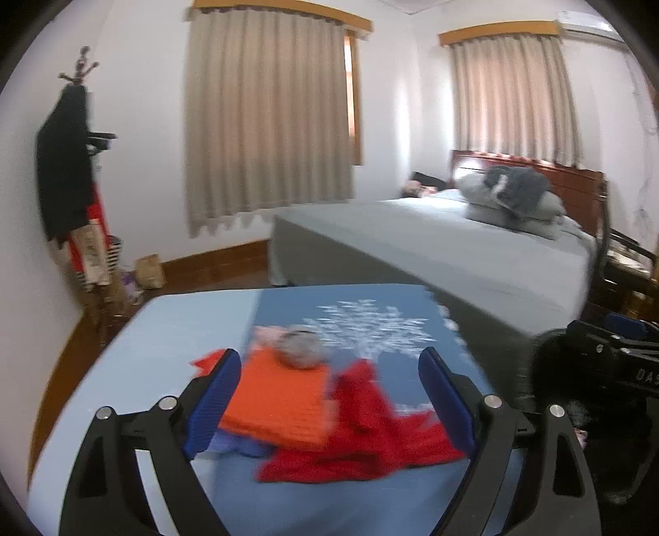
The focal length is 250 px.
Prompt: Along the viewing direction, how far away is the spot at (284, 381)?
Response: 23.9 cm.

